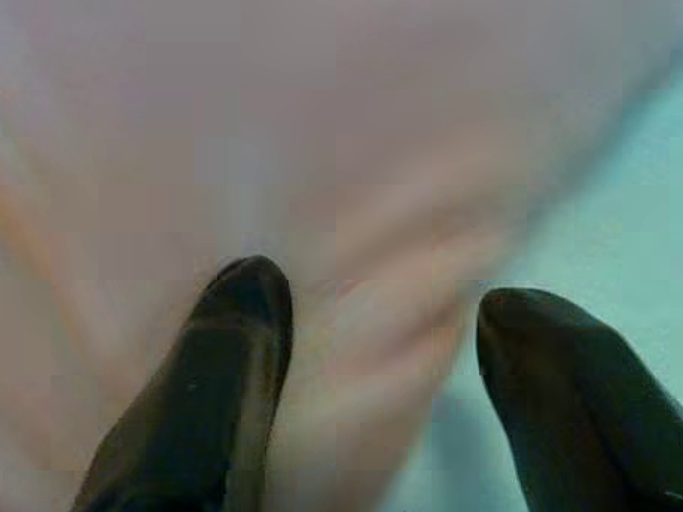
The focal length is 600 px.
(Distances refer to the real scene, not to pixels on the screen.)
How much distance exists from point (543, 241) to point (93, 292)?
3.64 inches

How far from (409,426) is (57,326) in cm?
6.0

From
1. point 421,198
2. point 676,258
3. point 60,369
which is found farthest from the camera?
point 676,258

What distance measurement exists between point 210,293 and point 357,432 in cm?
3.5

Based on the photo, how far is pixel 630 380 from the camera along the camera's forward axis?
7.0cm

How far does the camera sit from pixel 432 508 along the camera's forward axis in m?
0.10

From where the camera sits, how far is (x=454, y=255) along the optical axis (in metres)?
0.12

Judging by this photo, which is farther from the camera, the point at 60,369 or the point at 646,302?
the point at 646,302

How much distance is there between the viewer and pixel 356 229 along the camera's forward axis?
11.4 cm

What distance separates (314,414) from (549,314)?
4.2 cm

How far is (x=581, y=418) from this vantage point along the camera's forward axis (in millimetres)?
67

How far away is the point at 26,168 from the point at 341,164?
0.180 ft

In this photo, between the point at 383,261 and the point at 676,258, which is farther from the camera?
the point at 676,258

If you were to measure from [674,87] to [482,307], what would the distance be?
5.28 inches

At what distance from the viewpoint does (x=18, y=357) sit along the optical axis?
0.09 meters

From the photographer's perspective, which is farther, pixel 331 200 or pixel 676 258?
pixel 676 258

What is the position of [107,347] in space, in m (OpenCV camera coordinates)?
(-0.036, 0.014, 0.094)

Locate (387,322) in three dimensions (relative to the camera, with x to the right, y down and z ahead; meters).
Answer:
(0.008, 0.012, 0.110)

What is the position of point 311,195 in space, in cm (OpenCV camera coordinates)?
(-0.6, -1.1, 11.4)

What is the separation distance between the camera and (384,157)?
119 millimetres

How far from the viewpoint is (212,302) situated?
0.282ft

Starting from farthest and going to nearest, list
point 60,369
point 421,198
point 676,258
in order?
point 676,258 → point 421,198 → point 60,369

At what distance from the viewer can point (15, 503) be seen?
7.9 cm
